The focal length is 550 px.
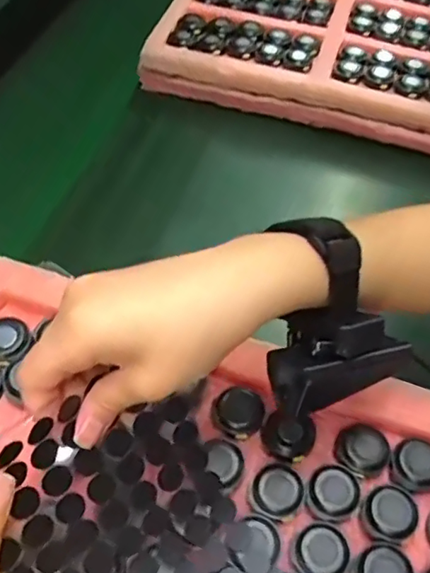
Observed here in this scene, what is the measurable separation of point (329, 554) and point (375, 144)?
0.425m

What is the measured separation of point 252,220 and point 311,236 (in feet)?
1.096

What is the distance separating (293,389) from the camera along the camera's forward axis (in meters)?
0.254

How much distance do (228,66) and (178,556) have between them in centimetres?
46.6

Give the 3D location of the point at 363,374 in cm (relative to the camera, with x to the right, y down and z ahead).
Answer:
(7.2, 4.3, 26.6)

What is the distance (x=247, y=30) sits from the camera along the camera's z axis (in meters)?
0.611

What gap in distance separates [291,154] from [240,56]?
0.371 ft

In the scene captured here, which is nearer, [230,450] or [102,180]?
[230,450]

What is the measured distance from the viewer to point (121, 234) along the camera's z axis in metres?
0.621

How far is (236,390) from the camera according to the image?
0.326 meters

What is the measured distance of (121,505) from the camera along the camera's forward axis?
261 mm

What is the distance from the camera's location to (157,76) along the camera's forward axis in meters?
0.598

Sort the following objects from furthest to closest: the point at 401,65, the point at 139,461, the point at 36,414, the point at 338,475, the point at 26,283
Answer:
the point at 401,65 → the point at 26,283 → the point at 338,475 → the point at 139,461 → the point at 36,414

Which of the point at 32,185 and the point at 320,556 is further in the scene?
the point at 32,185

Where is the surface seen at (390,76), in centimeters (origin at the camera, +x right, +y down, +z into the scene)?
(17.8, -21.4, 56.6)

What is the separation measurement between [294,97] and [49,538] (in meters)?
0.468

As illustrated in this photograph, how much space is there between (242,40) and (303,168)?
152mm

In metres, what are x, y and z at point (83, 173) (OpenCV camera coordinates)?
(-0.141, -0.121, 0.603)

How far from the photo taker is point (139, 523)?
0.868ft

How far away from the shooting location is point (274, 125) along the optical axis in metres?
0.594

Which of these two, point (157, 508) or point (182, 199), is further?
point (182, 199)

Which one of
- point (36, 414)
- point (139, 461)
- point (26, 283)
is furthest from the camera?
point (26, 283)

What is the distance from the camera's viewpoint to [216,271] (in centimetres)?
24.1
